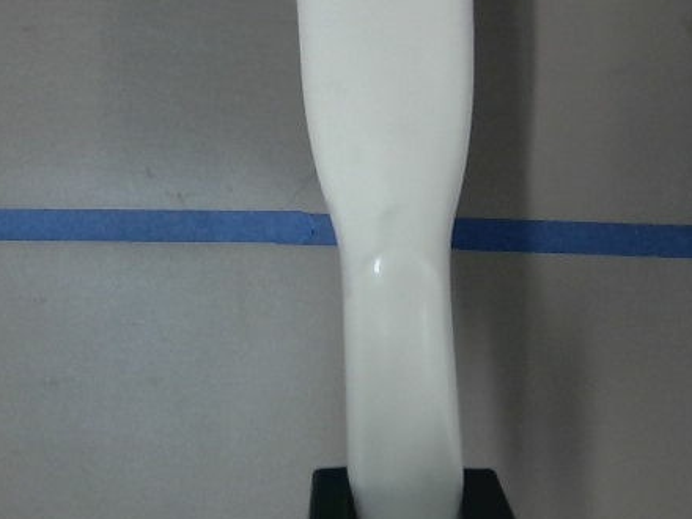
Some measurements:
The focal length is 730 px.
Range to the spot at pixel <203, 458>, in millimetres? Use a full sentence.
The distance between the lens and the spot at pixel <203, 458> is 239 mm.
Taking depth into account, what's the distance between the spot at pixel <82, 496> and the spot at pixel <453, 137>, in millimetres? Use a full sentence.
The straight-line distance between the spot at pixel <82, 496> and the spot at pixel <453, 137> is 173 mm.
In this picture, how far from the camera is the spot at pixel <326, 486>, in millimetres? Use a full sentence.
From the lens, the spot at pixel <326, 486> is about 148 mm away.
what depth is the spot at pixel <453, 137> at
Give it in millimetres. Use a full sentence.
From the lens, the spot at pixel <453, 137> is about 164 mm away.
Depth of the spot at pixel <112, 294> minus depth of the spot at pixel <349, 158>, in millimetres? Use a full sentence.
The difference in camera distance, the spot at pixel <112, 294> minus the spot at pixel <349, 158>, is 69 mm.
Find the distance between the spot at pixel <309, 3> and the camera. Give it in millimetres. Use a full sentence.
From the lens, the spot at pixel <309, 3> is about 168 mm away.
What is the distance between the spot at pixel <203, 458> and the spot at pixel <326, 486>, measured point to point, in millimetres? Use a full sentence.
As the crow flies, the spot at pixel <203, 458> to the spot at pixel <326, 486> is 101 mm.
